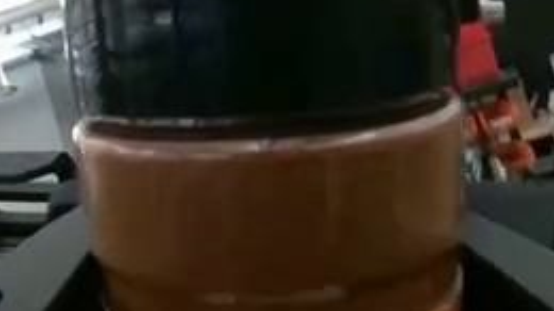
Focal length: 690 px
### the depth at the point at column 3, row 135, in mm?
Around 4993 mm

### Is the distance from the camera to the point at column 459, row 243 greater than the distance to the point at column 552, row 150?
No

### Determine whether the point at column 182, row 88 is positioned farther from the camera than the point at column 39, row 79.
No

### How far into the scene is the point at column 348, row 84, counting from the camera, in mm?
Around 66 mm

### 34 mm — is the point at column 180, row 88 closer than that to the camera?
No

